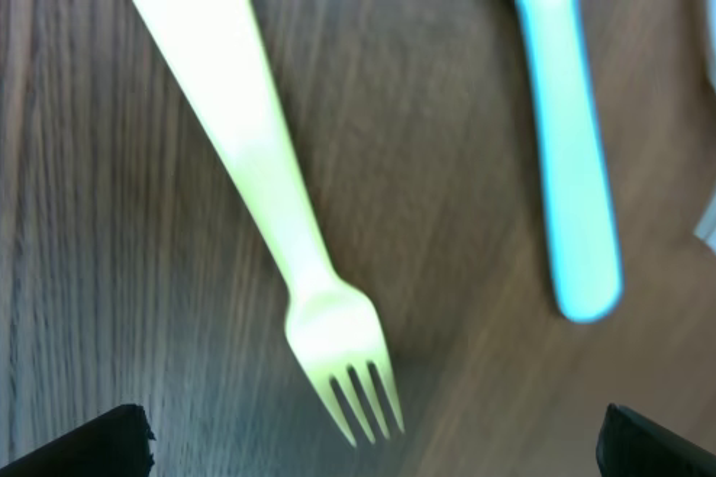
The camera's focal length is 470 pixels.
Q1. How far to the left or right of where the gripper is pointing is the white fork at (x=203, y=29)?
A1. Close to 3.3 cm to the left.

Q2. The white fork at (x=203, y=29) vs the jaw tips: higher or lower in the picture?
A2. The white fork at (x=203, y=29) is higher in the picture.

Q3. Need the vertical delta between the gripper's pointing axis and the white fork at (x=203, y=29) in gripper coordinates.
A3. Move 7.3 cm up.

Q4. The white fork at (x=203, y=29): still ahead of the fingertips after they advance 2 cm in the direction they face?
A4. Yes

